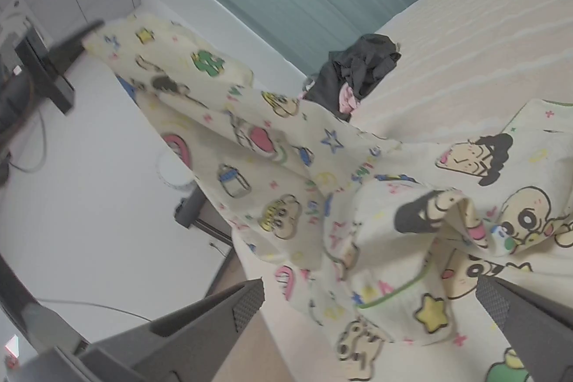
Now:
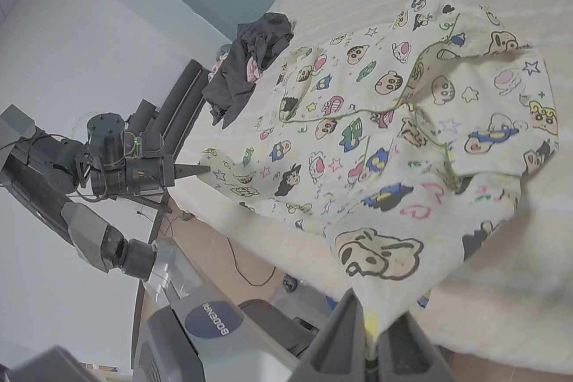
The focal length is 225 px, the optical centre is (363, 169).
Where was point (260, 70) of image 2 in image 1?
[357, 98]
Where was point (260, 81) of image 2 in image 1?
[358, 112]
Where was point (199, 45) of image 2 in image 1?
[290, 91]
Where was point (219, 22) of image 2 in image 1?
[310, 69]
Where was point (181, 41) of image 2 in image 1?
[273, 86]
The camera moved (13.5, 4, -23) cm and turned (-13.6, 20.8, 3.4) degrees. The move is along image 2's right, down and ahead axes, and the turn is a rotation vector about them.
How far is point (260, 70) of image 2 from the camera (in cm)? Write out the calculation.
In image 1: (357, 98)
Lens distortion: too large to triangulate
Estimated depth ≈ 69.9 cm
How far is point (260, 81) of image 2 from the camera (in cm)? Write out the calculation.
In image 1: (358, 112)
Lens distortion: too large to triangulate
Estimated depth ≈ 66.9 cm
